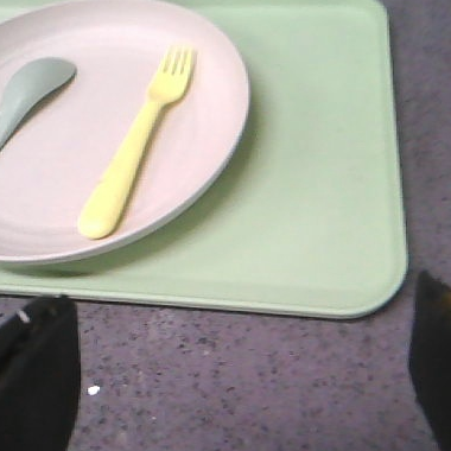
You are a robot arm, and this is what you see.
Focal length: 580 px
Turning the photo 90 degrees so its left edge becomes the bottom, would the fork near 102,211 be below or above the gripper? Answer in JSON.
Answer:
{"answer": "below"}
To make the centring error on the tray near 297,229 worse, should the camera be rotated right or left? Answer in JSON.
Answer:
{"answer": "left"}
